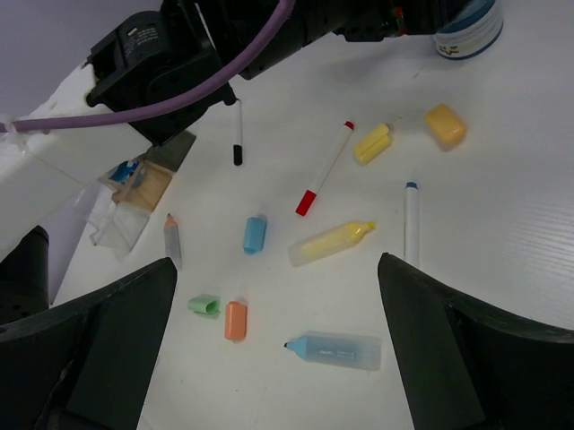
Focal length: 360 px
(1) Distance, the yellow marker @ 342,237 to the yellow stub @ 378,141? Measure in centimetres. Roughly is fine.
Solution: Close to 11cm.
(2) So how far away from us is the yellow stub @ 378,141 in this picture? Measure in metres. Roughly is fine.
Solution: It's roughly 0.37m from the lens.
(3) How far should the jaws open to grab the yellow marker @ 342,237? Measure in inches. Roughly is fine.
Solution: About 1in across.
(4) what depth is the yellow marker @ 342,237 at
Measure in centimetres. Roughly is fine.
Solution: The camera is 36cm from the yellow marker @ 342,237.
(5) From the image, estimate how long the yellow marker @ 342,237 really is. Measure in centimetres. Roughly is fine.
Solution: It comes to about 10cm.
